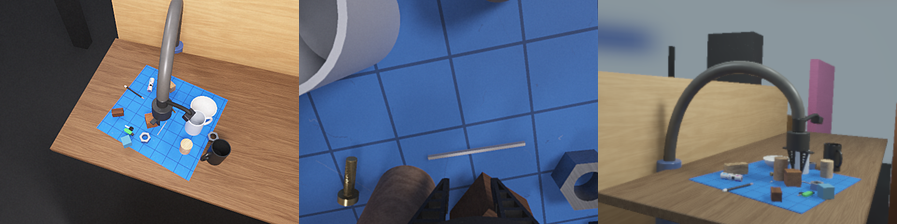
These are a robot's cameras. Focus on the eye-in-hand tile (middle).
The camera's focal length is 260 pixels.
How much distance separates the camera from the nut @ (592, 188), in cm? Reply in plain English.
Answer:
Its depth is about 20 cm.
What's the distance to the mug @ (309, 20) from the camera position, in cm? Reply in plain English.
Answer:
I'd say 17 cm.
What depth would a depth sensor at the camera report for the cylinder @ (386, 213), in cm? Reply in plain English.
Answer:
Roughly 15 cm from the viewpoint.
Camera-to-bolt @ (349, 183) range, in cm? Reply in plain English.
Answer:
20 cm or so.
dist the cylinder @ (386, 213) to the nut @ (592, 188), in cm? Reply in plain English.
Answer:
That's roughly 15 cm.
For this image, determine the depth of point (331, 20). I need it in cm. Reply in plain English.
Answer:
The camera is 17 cm from point (331, 20).
